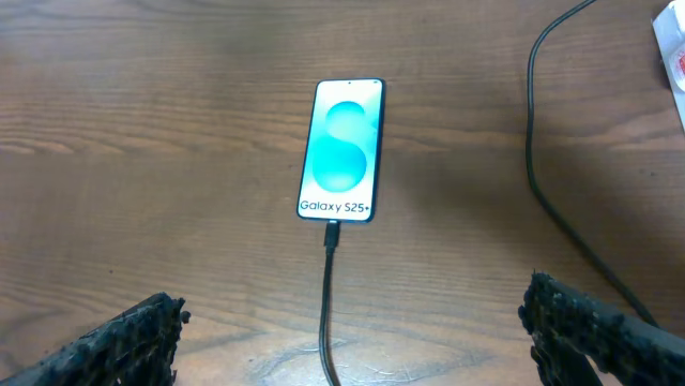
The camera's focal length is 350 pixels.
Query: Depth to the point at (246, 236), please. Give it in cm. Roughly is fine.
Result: 35 cm
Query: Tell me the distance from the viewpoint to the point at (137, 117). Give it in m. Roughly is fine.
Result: 0.43 m
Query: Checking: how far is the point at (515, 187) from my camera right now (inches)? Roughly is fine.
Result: 12 in
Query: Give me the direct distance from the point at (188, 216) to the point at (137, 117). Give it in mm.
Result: 159 mm
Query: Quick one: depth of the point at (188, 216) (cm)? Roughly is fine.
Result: 37 cm
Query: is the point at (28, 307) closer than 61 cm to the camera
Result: yes
